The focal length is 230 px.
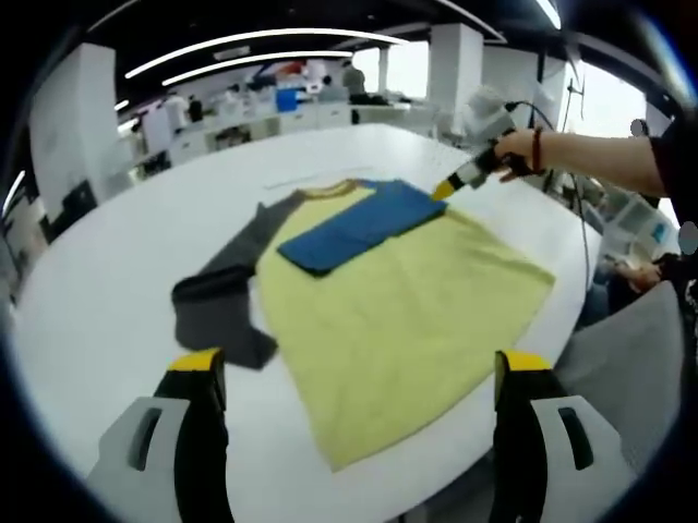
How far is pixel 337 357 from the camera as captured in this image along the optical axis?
200 mm

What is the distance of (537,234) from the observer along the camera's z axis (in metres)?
0.363

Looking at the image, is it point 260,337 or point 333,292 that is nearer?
point 260,337

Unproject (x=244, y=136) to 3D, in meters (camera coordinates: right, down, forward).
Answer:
(-2.273, -2.410, 3.834)

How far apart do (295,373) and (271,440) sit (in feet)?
0.229

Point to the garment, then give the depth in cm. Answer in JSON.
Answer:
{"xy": [394, 305], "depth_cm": 24.6}

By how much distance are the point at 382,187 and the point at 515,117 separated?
14.949ft

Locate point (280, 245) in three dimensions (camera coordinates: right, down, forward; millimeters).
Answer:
(-108, -15, 315)

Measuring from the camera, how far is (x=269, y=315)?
233 millimetres

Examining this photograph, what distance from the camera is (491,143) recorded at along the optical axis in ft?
0.861

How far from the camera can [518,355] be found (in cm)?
8.3

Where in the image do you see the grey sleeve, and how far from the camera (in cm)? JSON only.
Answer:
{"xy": [224, 295], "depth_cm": 24.3}

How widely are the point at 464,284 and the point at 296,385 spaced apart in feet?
0.731

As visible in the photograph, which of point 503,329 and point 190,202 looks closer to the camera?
point 503,329

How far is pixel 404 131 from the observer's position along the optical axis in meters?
1.014

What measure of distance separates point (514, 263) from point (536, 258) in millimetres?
65

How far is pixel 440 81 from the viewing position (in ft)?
10.481

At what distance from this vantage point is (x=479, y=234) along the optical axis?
1.144 ft

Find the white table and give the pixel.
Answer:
(98, 295)

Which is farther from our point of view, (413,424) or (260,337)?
(260,337)
